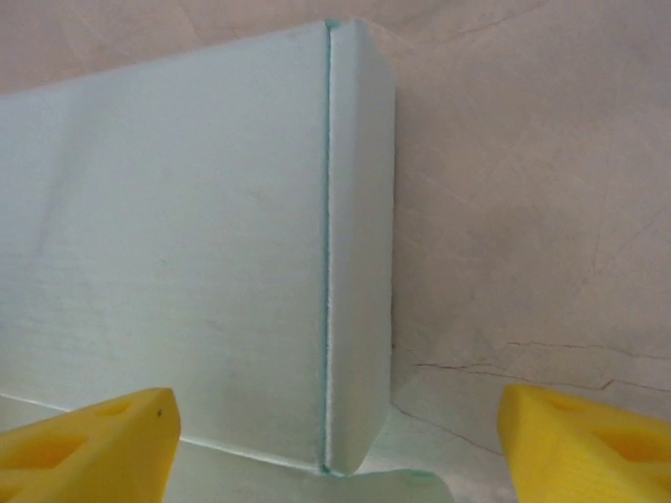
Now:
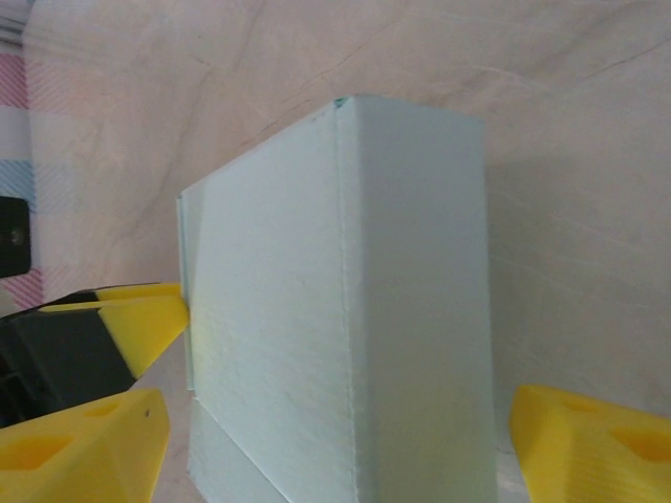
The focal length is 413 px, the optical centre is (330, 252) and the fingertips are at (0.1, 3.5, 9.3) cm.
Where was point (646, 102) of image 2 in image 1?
[491, 70]
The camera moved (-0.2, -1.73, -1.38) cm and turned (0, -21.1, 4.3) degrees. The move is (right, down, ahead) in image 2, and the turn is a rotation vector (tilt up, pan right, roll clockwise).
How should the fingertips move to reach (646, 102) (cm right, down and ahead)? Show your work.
In image 1: (491, 70)
Lens distortion: small
With the camera's turn undone = (491, 70) rotated by (0, 21.1, -4.3) degrees = (687, 3)
Disparity in y = 3 - 102 = -99 px
Pixels from centre = 3 - 252 = -249 px
Depth = (focal length * move down - pixels from centre * move ahead) / disparity = (413 * (-1.73) - (-249) * (-1.38)) / (-99) = (-714.49 - 343.62) / (-99) = -1058.11 / (-99) = 10.7 cm
Right of the camera ~ 8.3 cm
Down from the camera ~ -4.0 cm
From the fingertips = (right, down, depth) - fingertips = (8.3, -4.0, 10.7) - (0.1, 3.5, 9.3) = (8.2, -7.5, 1.4) cm
If I closed now, would that point be between the fingertips? no
